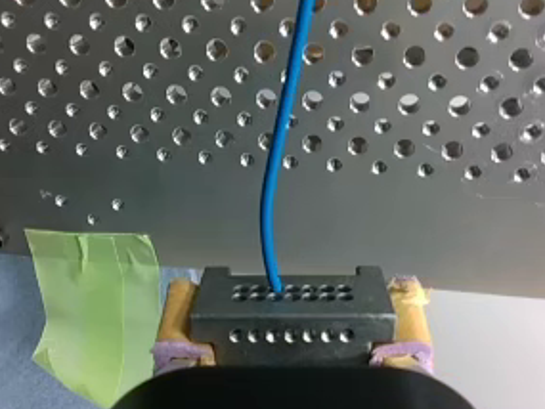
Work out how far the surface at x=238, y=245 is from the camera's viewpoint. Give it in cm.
Around 29.0 cm.
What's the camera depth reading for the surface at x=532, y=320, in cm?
Around 28.3 cm.
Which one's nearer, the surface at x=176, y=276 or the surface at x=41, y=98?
The surface at x=41, y=98.
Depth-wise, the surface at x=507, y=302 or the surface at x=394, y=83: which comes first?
The surface at x=394, y=83.
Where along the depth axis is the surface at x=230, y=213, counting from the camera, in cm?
Around 28.1 cm.
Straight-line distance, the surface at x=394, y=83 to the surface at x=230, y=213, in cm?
Around 10.0 cm.
